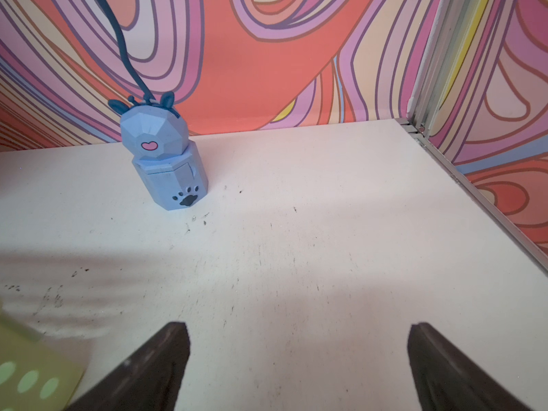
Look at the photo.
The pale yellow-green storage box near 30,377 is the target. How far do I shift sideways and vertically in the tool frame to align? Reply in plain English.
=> The sideways and vertical offset from the gripper's axis to the pale yellow-green storage box near 30,377 is 14.3 centimetres left and 4.1 centimetres down.
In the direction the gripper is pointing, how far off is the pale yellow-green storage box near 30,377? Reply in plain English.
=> The pale yellow-green storage box near 30,377 lies ahead of the gripper tips, along the gripper axis, by 0.6 centimetres.
